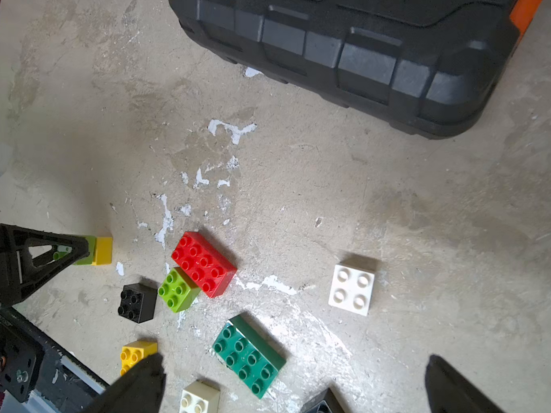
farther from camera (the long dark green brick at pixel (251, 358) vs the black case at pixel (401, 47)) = the long dark green brick
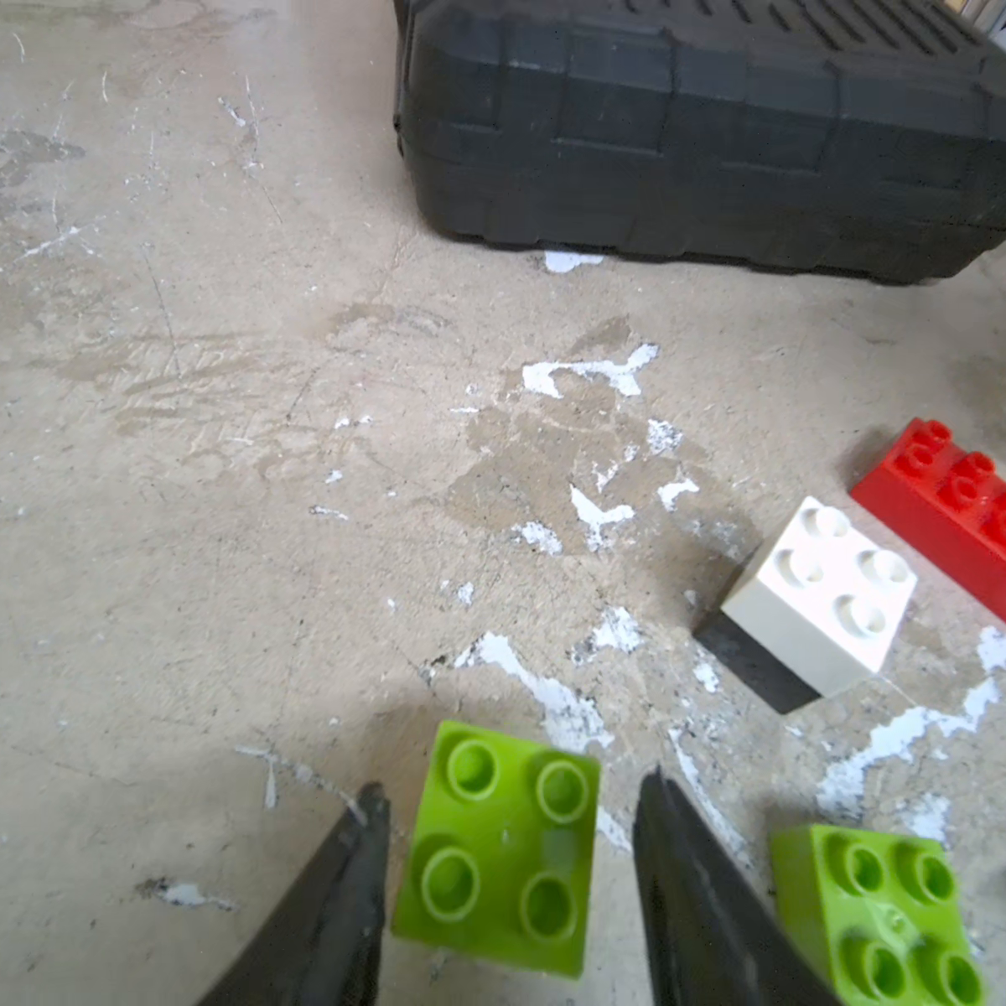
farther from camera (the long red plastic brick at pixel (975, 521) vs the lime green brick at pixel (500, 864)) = the long red plastic brick
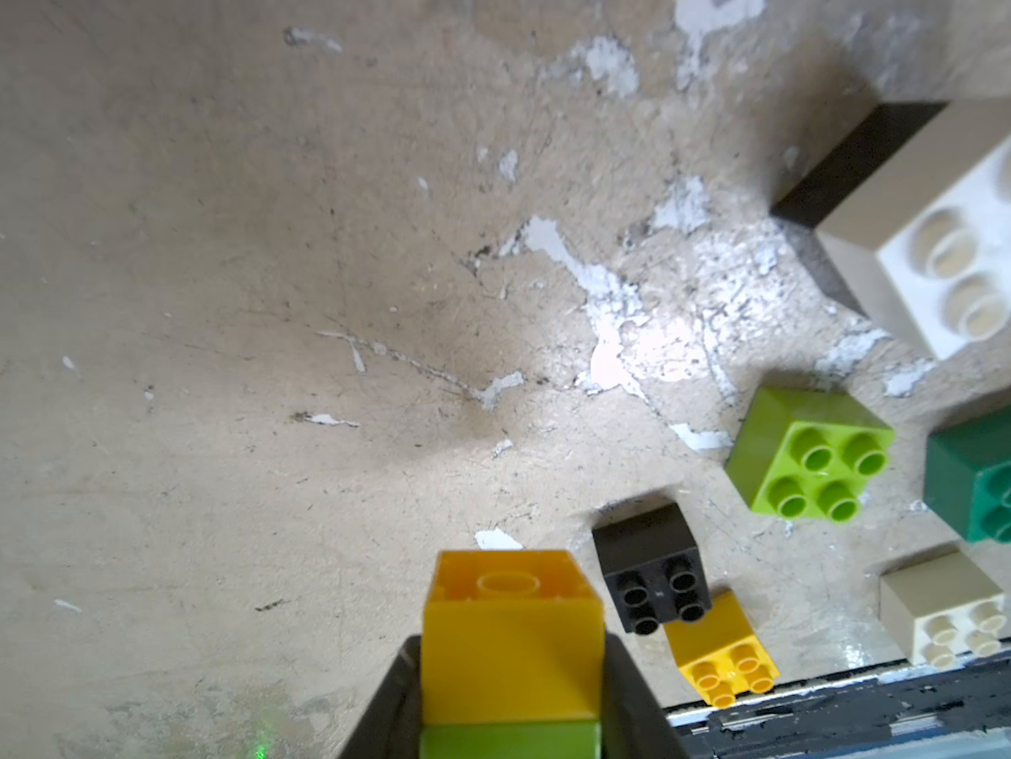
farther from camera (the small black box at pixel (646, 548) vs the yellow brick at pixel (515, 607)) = the small black box
